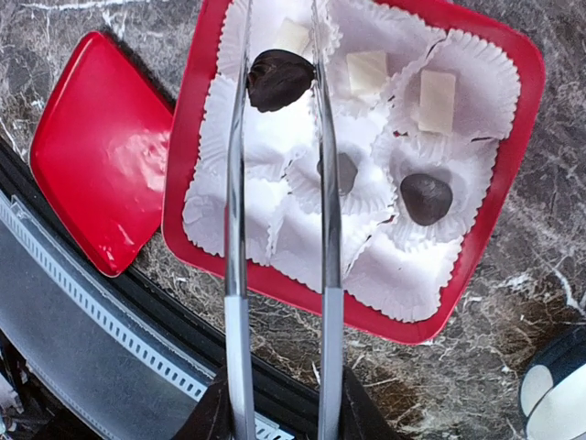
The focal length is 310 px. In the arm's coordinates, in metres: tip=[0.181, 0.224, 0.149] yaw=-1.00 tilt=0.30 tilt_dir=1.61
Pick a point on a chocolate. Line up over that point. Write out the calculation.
Chocolate: pixel (428, 197)
Spot straight below the gripper: (335, 238)
Offset right in the image: about 0.058 m
Offset up in the image: about 0.039 m
Image right, in the arm's axes = (cos(yaw), sin(yaw)) = (cos(-1.00), sin(-1.00)) = (0.540, -0.841)
Image up, in the arm's axes = (-sin(yaw), cos(yaw)) = (0.841, 0.540)
Move = offset right * image right + offset up * image up = 0.058 * (0.540, -0.841) + 0.039 * (0.841, 0.540) = (0.064, -0.028) m
Goal = tip + move = (0.181, 0.224) + (0.064, -0.028) = (0.245, 0.196) m
Length of the move = sqrt(0.064^2 + (-0.028)^2) = 0.070 m
Already lined up (within 0.02 m)? 0.070 >= 0.02, so no
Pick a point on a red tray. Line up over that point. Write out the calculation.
Red tray: pixel (101, 142)
Spot straight below the gripper: (335, 238)
Offset right in the image: about -0.214 m
Offset up in the image: about 0.074 m
Image right, in the arm's axes = (cos(yaw), sin(yaw)) = (cos(-1.00), sin(-1.00)) = (0.540, -0.841)
Image up, in the arm's axes = (-sin(yaw), cos(yaw)) = (0.841, 0.540)
Move = offset right * image right + offset up * image up = -0.214 * (0.540, -0.841) + 0.074 * (0.841, 0.540) = (-0.053, 0.220) m
Goal = tip + move = (0.181, 0.224) + (-0.053, 0.220) = (0.128, 0.444) m
Length of the move = sqrt((-0.053)^2 + 0.220^2) = 0.226 m
Already lined up (within 0.02 m)? 0.226 >= 0.02, so no
